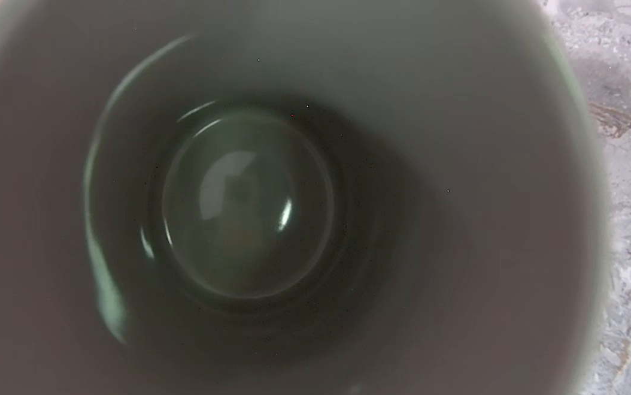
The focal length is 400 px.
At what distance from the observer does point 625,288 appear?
0.265 metres

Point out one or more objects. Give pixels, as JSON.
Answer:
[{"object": "tall dark grey mug", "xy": [247, 221]}]

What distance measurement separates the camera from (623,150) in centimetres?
27.1

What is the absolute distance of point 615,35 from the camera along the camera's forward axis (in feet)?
0.902

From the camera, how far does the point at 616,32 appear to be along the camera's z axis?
0.275 metres
